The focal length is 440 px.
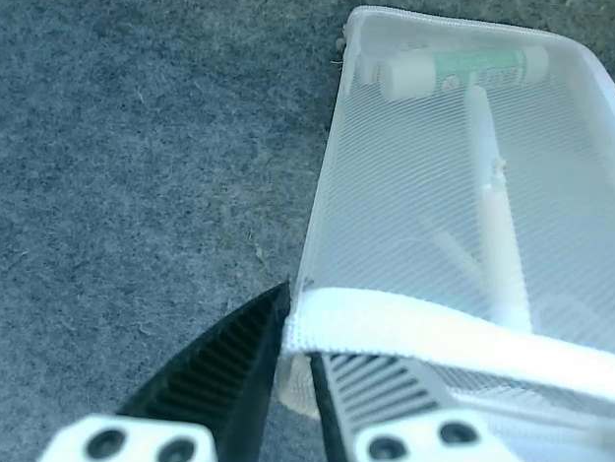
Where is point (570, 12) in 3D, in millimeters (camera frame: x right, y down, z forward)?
(148, -123, 250)

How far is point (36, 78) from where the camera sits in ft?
0.833

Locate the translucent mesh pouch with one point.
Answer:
(454,191)

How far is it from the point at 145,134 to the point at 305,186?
3.79 inches

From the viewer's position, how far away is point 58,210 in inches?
10.10

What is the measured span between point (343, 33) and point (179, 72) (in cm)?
9.5

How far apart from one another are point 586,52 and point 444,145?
97mm

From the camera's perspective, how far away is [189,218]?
0.256 meters

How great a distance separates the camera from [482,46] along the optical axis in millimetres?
242

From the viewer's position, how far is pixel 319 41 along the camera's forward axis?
9.91 inches

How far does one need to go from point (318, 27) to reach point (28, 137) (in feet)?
0.581

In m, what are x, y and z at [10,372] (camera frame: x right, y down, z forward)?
(-0.174, 0.083, 0.260)

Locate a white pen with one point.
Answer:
[498,241]

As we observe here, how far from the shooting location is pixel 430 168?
0.241 m

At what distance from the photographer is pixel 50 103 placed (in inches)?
10.01

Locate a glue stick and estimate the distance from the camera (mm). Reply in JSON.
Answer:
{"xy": [454, 69], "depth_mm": 239}

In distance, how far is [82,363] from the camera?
0.851 feet
